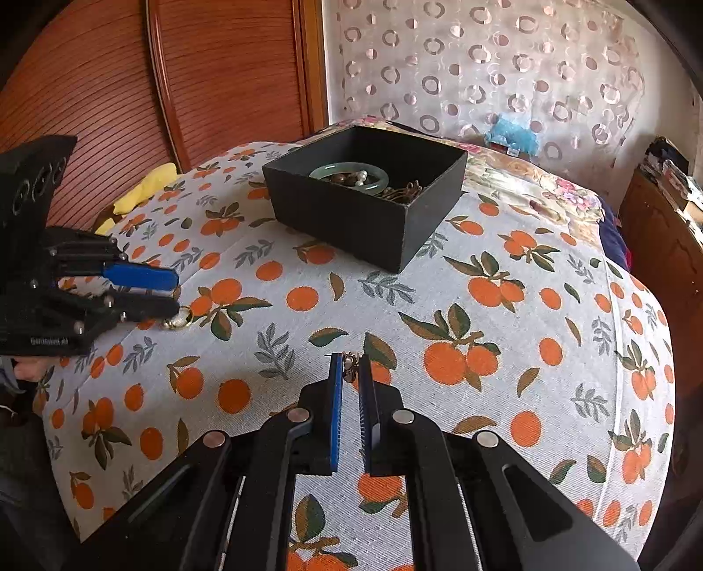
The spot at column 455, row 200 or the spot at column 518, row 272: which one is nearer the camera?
spot at column 518, row 272
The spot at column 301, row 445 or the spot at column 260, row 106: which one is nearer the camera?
spot at column 301, row 445
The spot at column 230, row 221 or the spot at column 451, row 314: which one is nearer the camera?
spot at column 451, row 314
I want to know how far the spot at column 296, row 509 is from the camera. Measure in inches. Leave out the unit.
3.8
